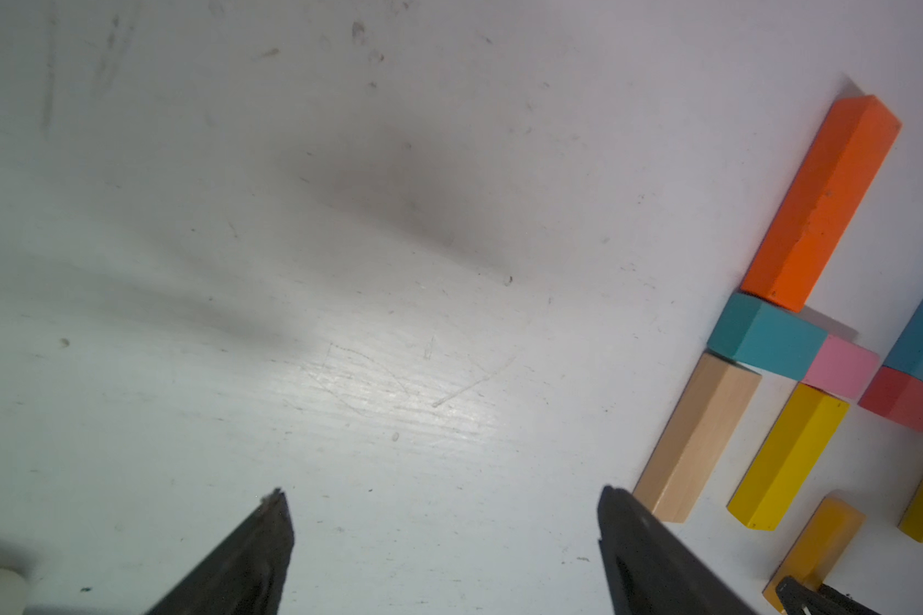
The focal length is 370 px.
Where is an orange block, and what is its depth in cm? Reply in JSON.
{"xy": [859, 131], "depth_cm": 15.7}
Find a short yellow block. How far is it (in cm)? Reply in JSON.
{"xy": [811, 417], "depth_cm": 21.4}
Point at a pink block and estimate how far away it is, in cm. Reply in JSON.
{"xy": [844, 364], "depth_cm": 20.5}
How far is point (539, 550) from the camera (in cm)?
19.7
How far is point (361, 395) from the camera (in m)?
0.14
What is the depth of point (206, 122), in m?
0.11
